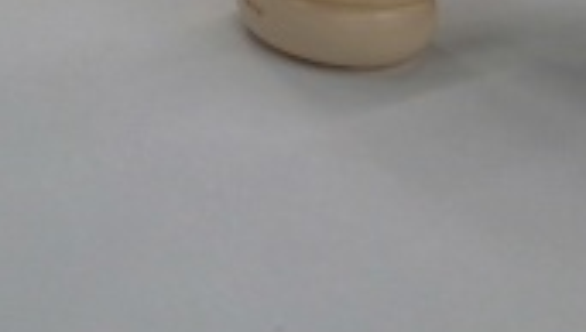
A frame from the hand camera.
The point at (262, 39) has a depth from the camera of 36.7 cm.
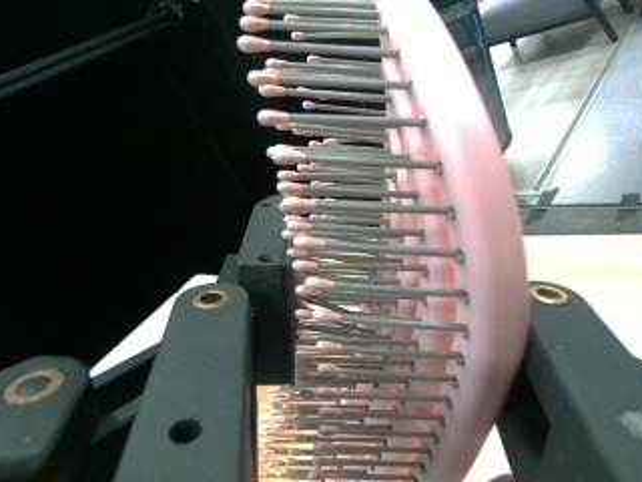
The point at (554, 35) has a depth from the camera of 327.6 cm.
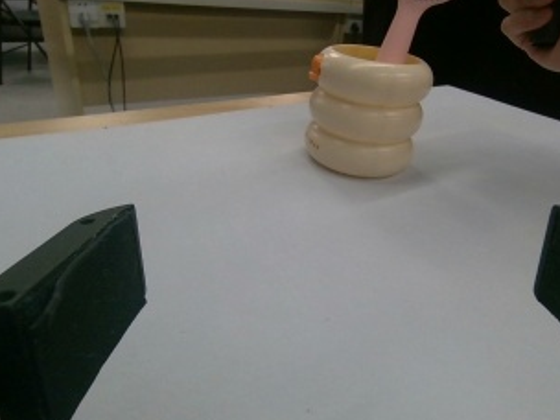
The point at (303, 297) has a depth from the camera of 22.5 cm.
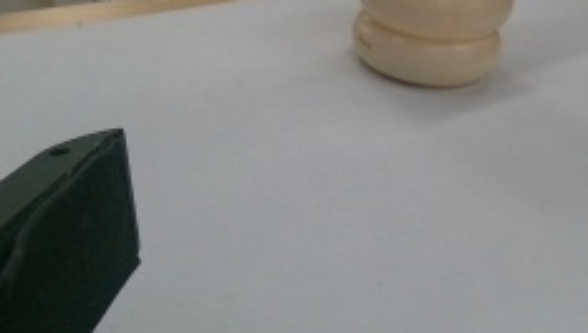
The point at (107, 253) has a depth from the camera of 8.7 cm.
